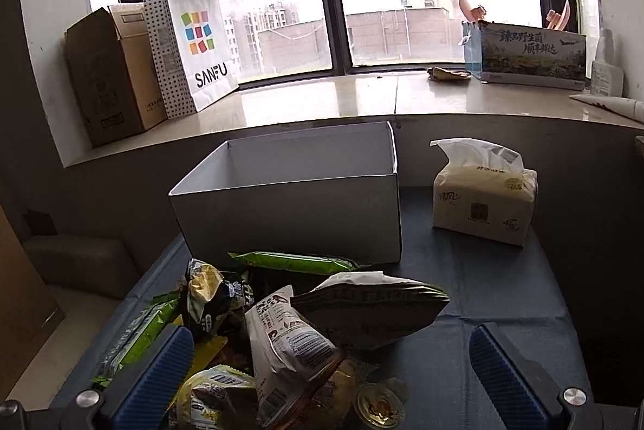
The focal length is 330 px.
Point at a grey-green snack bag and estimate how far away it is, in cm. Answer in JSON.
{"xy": [272, 261], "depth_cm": 34.3}
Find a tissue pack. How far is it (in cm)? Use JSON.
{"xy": [486, 192], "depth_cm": 37.9}
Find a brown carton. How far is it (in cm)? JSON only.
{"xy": [110, 59], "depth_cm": 66.8}
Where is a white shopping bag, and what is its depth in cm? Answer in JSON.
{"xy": [182, 15], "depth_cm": 73.9}
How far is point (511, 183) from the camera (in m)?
0.368
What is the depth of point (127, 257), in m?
0.838
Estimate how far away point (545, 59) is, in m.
0.612
